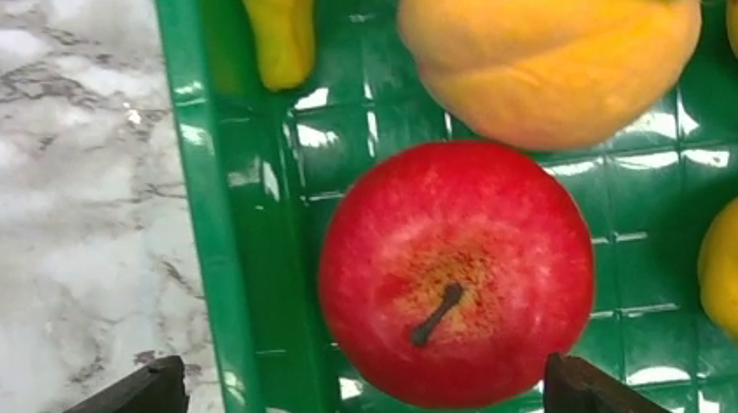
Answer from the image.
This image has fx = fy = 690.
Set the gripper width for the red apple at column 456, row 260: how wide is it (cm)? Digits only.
7.0

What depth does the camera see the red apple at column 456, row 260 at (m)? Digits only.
0.166

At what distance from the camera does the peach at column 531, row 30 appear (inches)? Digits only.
6.2

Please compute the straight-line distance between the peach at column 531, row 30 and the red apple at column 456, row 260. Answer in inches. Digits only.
2.2

